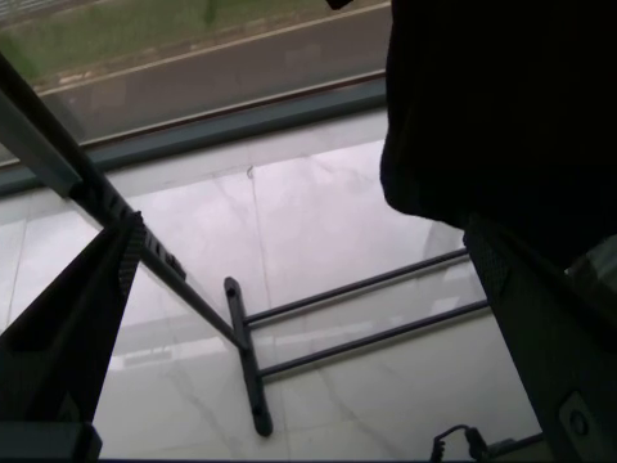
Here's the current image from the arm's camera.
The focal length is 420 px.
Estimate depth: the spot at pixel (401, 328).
Somewhere near 41.5 inches.
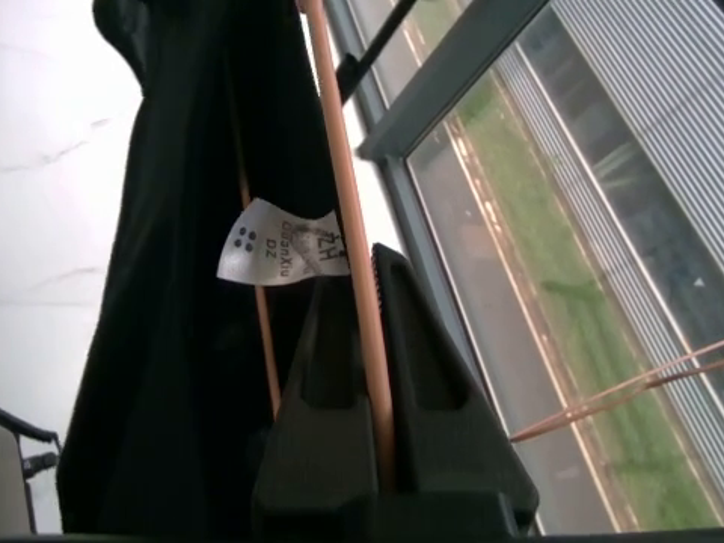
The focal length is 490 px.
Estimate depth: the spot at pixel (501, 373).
Somewhere near 59.8 inches.
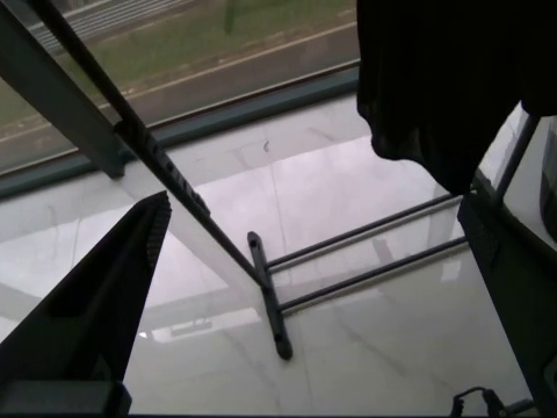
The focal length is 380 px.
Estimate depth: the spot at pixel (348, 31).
Somewhere near 54.0 inches.
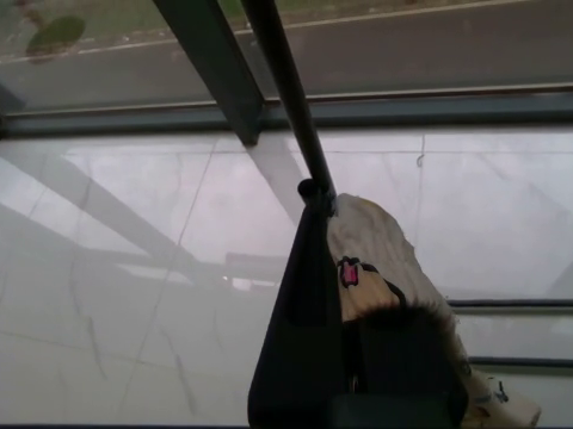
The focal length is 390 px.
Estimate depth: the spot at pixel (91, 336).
Somewhere near 49.5 inches.
